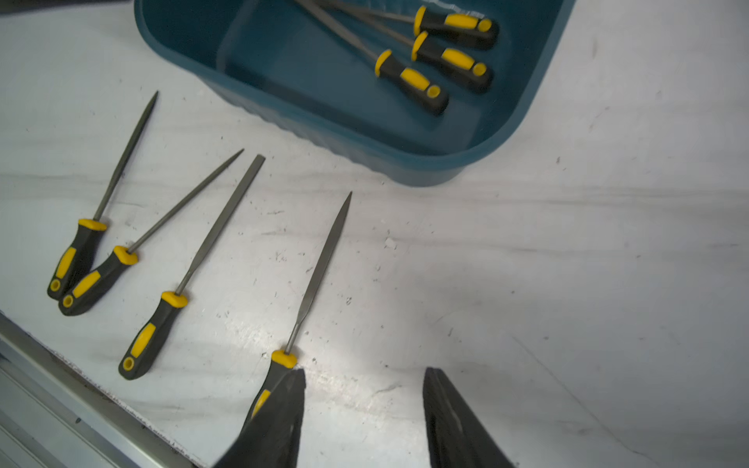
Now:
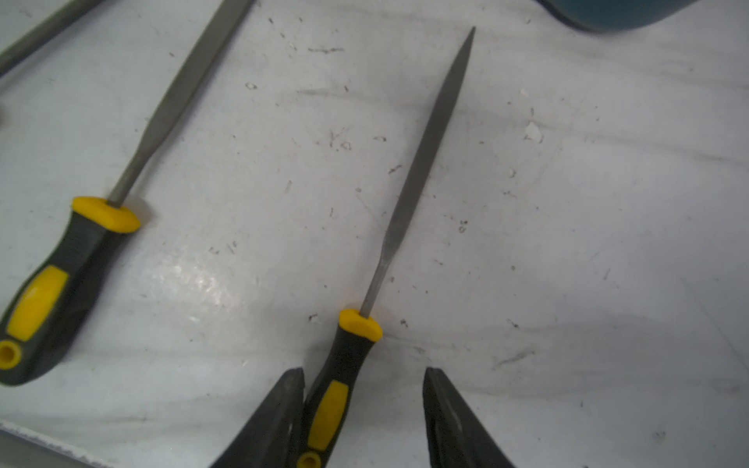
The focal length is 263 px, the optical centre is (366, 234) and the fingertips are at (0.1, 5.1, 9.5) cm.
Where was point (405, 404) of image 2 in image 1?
[315, 414]
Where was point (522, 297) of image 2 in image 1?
[389, 346]
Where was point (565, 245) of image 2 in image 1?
[417, 312]
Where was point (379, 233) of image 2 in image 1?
[298, 306]
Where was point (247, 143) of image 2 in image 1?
[237, 261]
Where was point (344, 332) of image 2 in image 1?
[275, 364]
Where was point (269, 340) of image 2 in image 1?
[241, 366]
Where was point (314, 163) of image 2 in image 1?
[268, 269]
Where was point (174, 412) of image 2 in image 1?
[192, 405]
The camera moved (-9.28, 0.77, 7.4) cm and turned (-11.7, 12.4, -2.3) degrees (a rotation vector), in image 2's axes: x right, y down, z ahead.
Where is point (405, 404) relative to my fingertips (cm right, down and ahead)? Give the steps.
In image 1: (315, 414)
Lens distortion: small
With the camera's turn undone = (315, 414) rotated by (11.7, -12.4, 2.3) degrees = (256, 350)
Disparity in x = 256 - 405 = -149 px
Pixels from centre = 256 - 366 = -110 px
Depth = (focal length * move right - pixels from centre * move ahead) / disparity = (263 * (-9.28) - (-110) * 7.4) / (-149) = (-2440.64 - (-814)) / (-149) = -1626.64 / (-149) = 10.9 cm
Right of the camera ~ 1.7 cm
Down from the camera ~ 6.6 cm
Offset = (right, down, depth) - fingertips = (1.7, 6.6, 10.9) - (0.1, 5.1, 9.5) = (1.6, 1.5, 1.4) cm
Would closing now pinch that exact spot? no
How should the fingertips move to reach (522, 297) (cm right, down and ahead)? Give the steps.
In image 1: (389, 346)
Lens distortion: small
With the camera's turn undone = (389, 346) rotated by (11.7, -12.4, 2.3) degrees = (329, 287)
Disparity in x = 329 - 522 = -193 px
Pixels from centre = 329 - 366 = -37 px
Depth = (focal length * move right - pixels from centre * move ahead) / disparity = (263 * (-9.28) - (-37) * 7.4) / (-193) = (-2440.64 - (-273.8)) / (-193) = -2166.84 / (-193) = 11.2 cm
Right of the camera ~ 6.7 cm
Down from the camera ~ 2.5 cm
Offset = (right, down, depth) - fingertips = (6.7, 2.5, 11.2) - (0.1, 5.1, 9.5) = (6.6, -2.6, 1.7) cm
Would closing now pinch that exact spot? no
